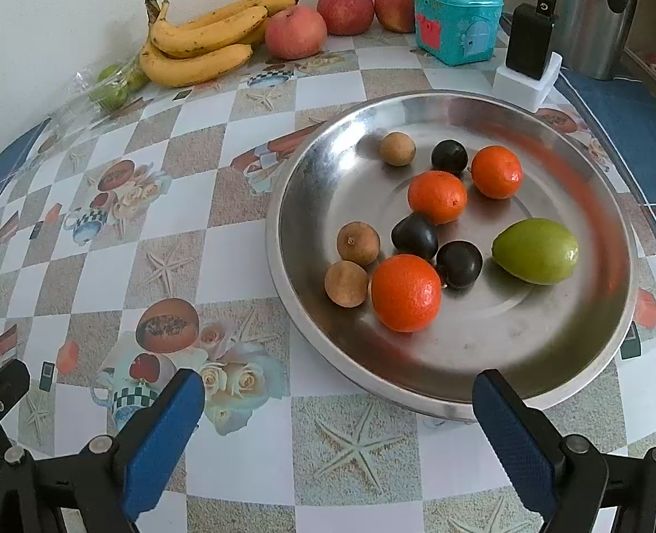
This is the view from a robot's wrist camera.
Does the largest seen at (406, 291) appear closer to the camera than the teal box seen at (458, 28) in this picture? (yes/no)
yes
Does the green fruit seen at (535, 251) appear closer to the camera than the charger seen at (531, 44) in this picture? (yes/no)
yes
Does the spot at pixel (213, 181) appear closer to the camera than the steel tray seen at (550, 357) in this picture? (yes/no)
no
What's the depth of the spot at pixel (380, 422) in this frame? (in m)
The spot at pixel (380, 422) sits about 0.164 m away.
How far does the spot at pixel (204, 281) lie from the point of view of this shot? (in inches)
It's roughly 8.8 in from the lens.
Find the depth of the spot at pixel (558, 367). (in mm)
146 mm from the camera.
